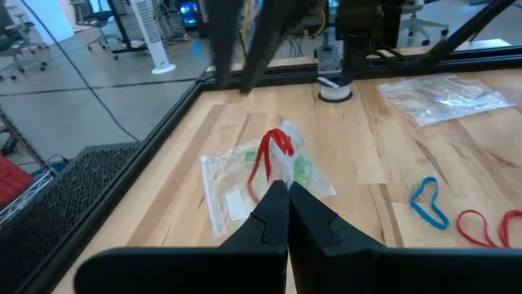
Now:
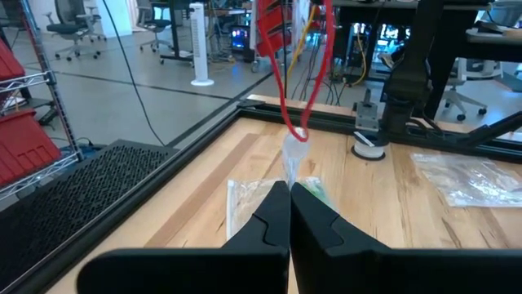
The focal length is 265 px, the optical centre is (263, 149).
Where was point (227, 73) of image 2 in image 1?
[187, 53]
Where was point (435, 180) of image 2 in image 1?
[403, 106]
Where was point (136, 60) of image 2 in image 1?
[88, 62]
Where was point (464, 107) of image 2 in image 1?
[427, 32]
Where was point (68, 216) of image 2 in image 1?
[53, 234]
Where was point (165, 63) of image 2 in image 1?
[119, 58]
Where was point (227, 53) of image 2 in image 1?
[181, 32]
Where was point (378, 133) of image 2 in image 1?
[342, 73]
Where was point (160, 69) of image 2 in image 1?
[115, 66]
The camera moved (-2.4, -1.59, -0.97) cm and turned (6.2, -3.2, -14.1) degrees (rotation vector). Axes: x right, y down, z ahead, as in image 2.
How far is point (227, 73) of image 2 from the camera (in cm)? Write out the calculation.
In image 1: (187, 53)
Lens distortion: small
With the camera's turn undone = (187, 53) rotated by (-6.2, 3.2, 14.1) degrees = (226, 72)
Parallax in x = 226 - 227 = -1 px, too small to triangulate
Depth ≈ 388.5 cm
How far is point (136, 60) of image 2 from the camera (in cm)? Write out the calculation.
In image 1: (88, 62)
Lens distortion: small
With the camera's turn undone = (88, 62) rotated by (-6.2, 3.2, 14.1) degrees = (135, 60)
Parallax in x = 135 - 136 = -1 px, too small to triangulate
Depth ≈ 434.1 cm
